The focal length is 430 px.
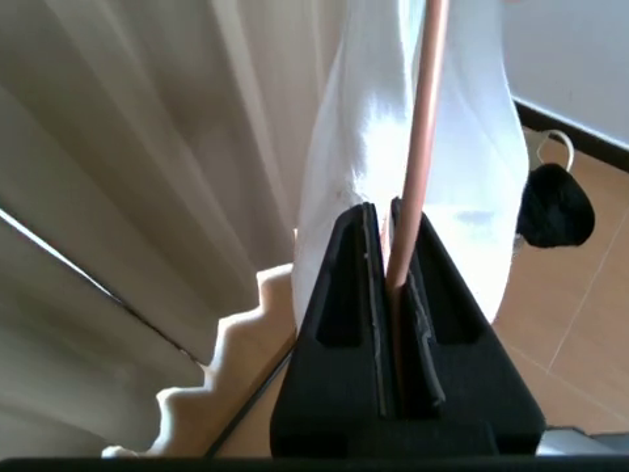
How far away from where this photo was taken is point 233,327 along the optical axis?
1322mm

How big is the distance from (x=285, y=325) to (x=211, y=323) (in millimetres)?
213

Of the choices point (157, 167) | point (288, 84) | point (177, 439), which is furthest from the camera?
point (177, 439)

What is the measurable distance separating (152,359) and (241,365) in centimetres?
31.5

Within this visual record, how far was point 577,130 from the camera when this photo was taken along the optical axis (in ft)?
4.905

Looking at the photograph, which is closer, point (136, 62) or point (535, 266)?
point (136, 62)

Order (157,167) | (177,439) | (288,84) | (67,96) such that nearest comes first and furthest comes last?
(67,96), (157,167), (288,84), (177,439)

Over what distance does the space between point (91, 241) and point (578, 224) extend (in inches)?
41.41

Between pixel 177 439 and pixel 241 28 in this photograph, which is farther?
pixel 177 439

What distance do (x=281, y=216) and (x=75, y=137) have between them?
1.889 ft

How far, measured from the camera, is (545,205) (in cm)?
100.9

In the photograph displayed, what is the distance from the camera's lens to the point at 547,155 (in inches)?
44.73

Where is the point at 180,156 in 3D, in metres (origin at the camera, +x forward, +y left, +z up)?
(0.815, 0.247, 0.147)

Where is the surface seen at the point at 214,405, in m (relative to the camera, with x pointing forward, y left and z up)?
(1.202, 0.274, -0.467)

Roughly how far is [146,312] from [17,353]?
218 mm

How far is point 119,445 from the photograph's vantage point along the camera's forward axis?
1041 millimetres

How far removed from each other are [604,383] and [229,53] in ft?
4.059

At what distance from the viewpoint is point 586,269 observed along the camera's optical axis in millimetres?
1296

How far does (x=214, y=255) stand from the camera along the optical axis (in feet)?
3.302

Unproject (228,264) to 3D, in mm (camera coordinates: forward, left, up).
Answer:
(1067, 208, -68)

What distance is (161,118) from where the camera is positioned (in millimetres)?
742

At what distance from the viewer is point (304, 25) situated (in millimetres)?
856

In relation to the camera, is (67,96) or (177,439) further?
(177,439)
